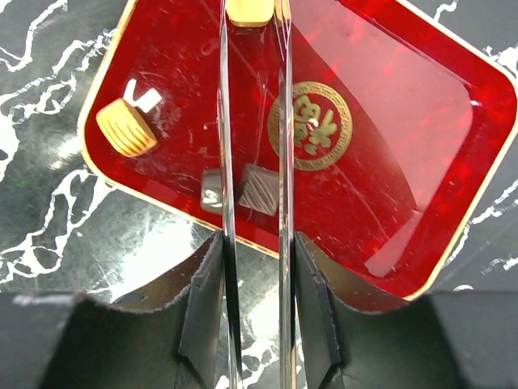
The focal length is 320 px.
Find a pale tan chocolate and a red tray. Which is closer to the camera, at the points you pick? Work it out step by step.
Pale tan chocolate: at (123, 126), depth ~ 16.4 cm
Red tray: at (418, 111), depth ~ 21.1 cm
Depths: 16.4 < 21.1
Closer: pale tan chocolate
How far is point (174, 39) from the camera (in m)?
0.182
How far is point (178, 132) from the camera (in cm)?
19.1
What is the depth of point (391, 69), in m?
0.204
